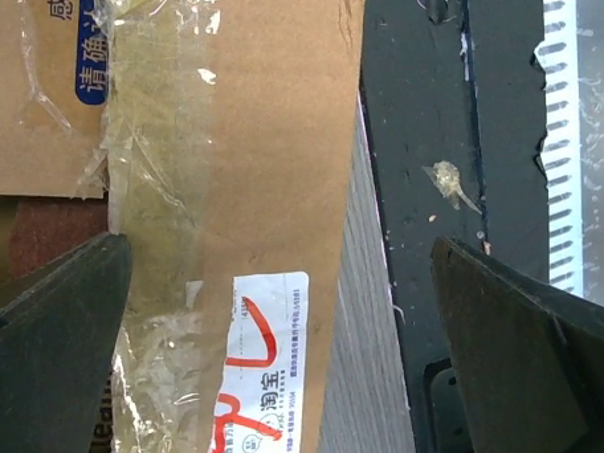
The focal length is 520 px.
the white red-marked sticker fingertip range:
6.0 centimetres
